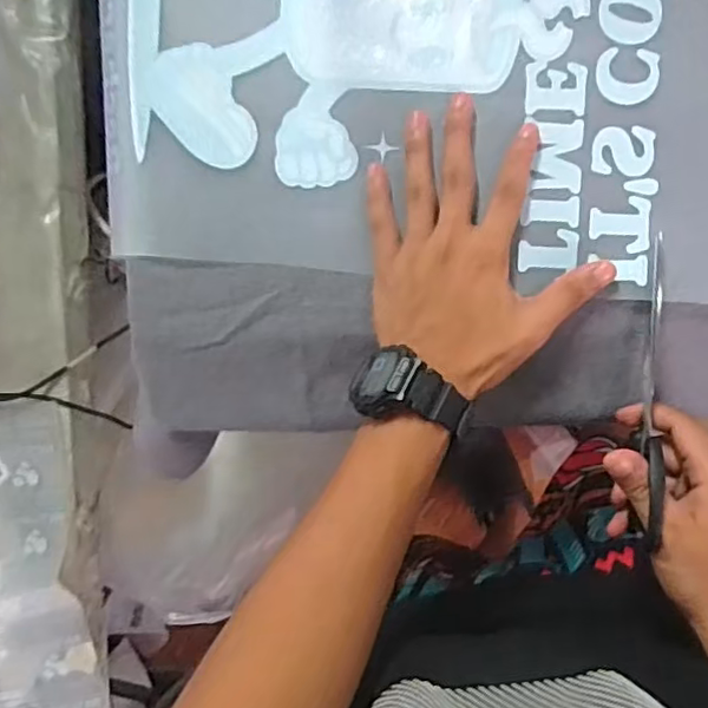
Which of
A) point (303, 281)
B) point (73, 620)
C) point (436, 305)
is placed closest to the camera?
point (436, 305)

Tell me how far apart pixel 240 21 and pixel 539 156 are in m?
0.20

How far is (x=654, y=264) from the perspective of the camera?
1.303 ft

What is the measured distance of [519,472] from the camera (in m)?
1.24

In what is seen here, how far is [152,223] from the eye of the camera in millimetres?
473

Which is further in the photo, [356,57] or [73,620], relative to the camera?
[73,620]

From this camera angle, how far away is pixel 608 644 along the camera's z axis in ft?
1.30

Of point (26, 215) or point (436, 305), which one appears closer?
point (436, 305)

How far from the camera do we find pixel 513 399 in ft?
1.41

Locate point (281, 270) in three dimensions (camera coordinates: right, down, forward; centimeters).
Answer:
(-4.0, -5.2, 45.5)

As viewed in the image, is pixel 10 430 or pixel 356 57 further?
pixel 10 430

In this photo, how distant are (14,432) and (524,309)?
0.46 m

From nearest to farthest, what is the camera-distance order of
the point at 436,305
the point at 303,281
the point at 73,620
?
the point at 436,305, the point at 303,281, the point at 73,620

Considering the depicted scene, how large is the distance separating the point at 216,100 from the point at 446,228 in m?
0.16

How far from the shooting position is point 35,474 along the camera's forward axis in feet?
2.11

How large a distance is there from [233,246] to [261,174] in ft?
0.16

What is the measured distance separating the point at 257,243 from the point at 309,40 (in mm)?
128

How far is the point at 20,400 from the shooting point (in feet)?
2.13

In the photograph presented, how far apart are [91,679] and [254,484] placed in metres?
0.29

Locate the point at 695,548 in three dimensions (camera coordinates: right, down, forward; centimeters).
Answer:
(19.1, 10.8, 35.9)

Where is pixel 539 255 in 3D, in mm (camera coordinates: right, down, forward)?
(117, -61, 419)

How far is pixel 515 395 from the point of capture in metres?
0.43

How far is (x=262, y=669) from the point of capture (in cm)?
31.9
